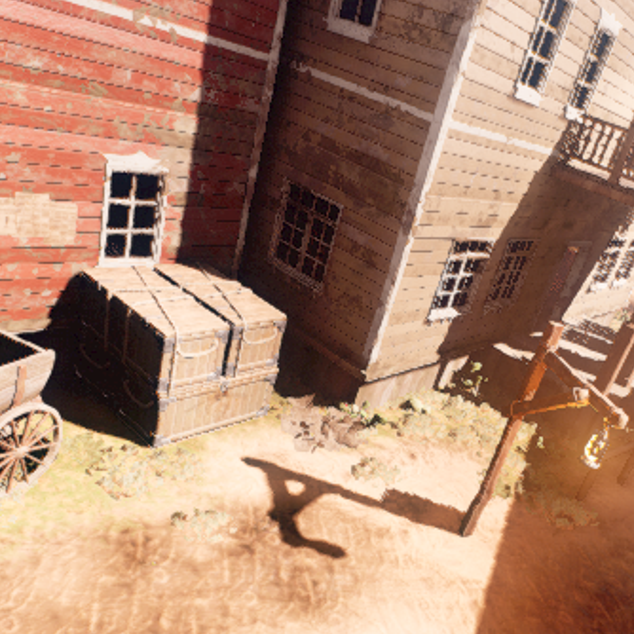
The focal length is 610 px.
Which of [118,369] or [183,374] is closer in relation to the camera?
[183,374]

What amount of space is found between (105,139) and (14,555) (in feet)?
17.2

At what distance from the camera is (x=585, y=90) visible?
11.4 m

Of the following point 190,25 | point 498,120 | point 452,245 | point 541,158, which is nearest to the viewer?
point 190,25

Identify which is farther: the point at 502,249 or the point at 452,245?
the point at 502,249

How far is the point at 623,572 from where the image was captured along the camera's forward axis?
818 centimetres

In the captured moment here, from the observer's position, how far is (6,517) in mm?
7096

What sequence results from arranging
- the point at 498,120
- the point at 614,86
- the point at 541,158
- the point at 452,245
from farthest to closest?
the point at 614,86
the point at 541,158
the point at 452,245
the point at 498,120

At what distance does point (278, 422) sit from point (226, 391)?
4.16ft

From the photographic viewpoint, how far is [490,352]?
12943 millimetres

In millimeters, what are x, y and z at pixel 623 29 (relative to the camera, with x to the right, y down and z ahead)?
(5672, -5238, 11100)

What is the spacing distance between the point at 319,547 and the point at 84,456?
127 inches

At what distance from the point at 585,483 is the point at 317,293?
5.62 meters

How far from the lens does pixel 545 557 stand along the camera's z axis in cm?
816

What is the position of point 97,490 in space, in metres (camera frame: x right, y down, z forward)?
(-2.60, 2.16, 7.72)

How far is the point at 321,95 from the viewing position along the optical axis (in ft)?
33.3

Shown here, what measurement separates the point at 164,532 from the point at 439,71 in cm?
695

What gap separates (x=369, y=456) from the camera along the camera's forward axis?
31.7 feet

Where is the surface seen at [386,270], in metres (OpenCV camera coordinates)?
(1.13, -0.68, 9.57)

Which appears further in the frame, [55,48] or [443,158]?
[443,158]

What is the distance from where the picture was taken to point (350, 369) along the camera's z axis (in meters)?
10.2

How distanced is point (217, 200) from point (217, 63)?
77.5 inches

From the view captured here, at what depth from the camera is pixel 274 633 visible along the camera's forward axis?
20.4ft
